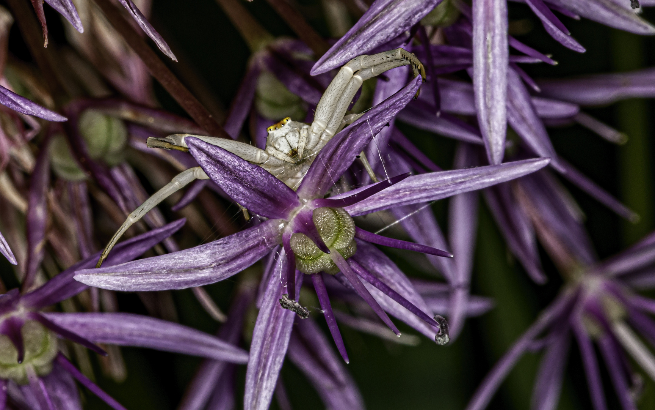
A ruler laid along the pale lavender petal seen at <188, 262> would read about 1 centimeter.
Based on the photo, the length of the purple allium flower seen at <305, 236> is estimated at 3 centimeters.
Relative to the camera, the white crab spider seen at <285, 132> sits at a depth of 5 centimeters.
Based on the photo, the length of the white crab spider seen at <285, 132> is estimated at 2 centimeters.
